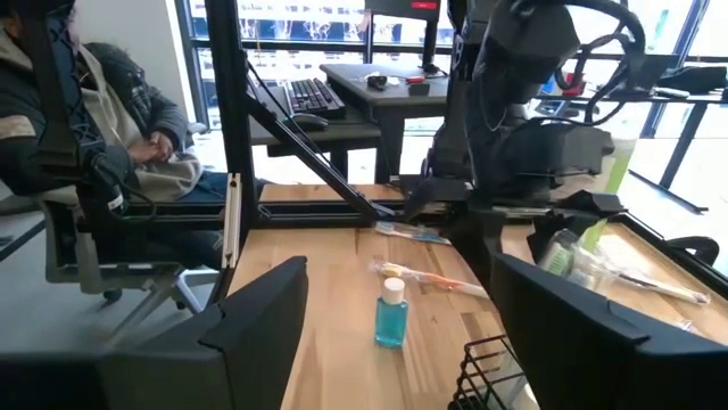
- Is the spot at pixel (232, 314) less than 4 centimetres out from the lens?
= no
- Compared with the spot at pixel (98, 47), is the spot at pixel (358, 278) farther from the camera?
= no
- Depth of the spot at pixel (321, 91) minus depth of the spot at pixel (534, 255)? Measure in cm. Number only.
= 88.5
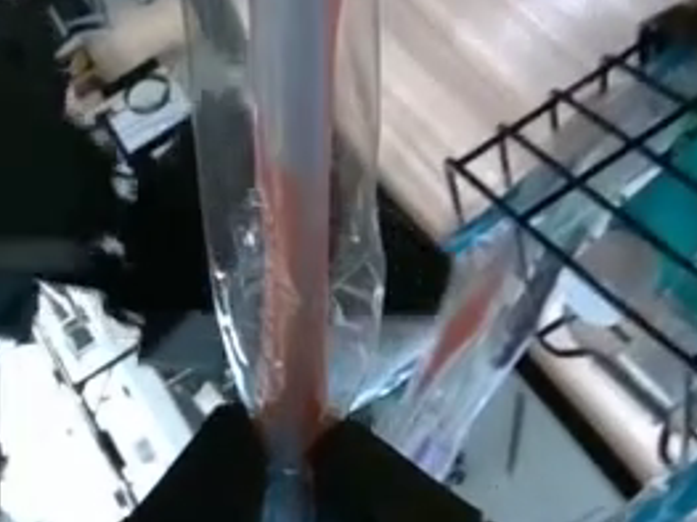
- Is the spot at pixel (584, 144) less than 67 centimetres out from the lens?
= yes
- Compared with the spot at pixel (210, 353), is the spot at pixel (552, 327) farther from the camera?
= yes
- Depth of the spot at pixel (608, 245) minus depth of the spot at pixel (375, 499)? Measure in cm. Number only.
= 21.0
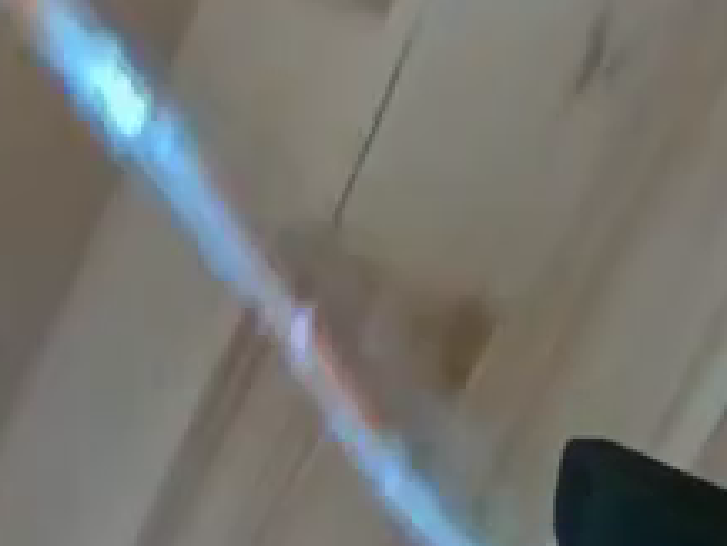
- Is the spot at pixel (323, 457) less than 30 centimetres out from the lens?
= yes
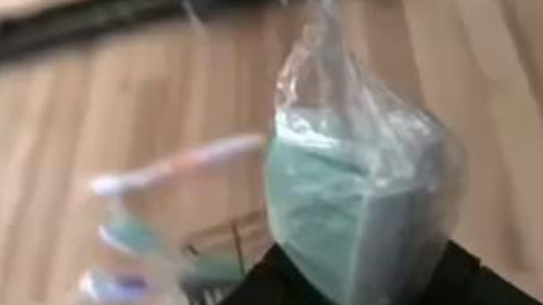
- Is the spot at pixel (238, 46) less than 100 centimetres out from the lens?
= yes
